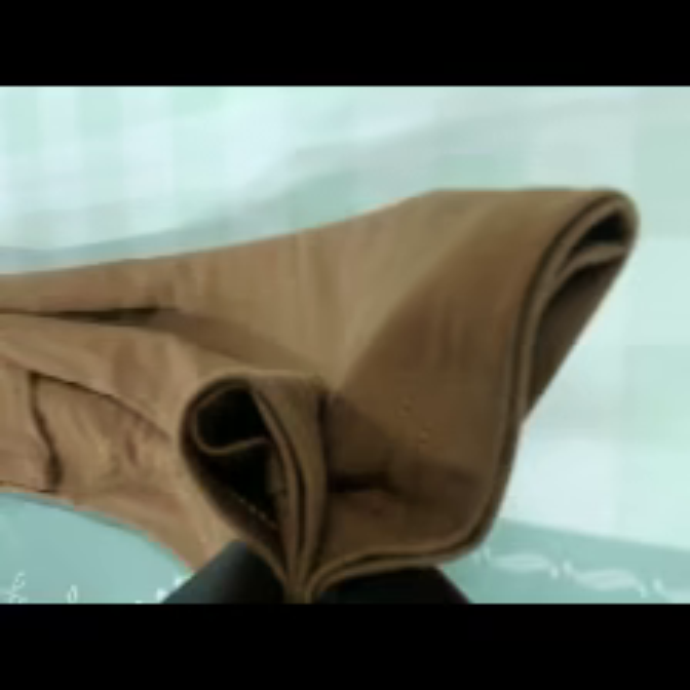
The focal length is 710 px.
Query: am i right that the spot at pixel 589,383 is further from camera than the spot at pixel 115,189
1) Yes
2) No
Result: 2)
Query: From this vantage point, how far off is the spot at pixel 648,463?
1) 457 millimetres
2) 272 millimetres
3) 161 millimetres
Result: 2)
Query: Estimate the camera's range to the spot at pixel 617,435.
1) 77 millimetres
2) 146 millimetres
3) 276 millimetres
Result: 3)
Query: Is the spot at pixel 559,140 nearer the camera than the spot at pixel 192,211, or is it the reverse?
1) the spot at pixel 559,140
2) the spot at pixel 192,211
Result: 1)
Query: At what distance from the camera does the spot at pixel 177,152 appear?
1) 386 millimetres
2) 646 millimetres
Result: 1)
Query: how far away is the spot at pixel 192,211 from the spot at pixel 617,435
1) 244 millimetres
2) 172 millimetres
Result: 1)
